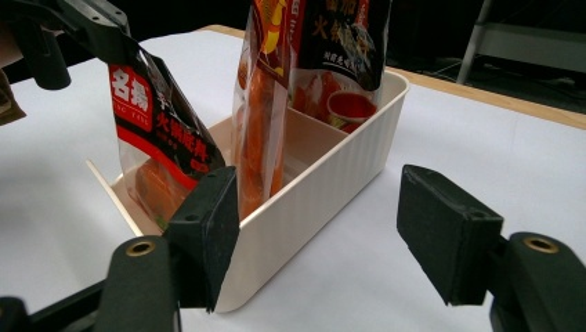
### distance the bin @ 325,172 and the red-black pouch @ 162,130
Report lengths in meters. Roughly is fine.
0.10 m.

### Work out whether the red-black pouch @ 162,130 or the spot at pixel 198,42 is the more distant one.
The spot at pixel 198,42.

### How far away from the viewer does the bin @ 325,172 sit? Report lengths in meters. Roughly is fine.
0.20 m.

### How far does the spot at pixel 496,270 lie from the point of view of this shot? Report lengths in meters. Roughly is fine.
0.07 m.

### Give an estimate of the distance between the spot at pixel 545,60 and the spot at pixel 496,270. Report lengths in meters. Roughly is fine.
1.76 m.

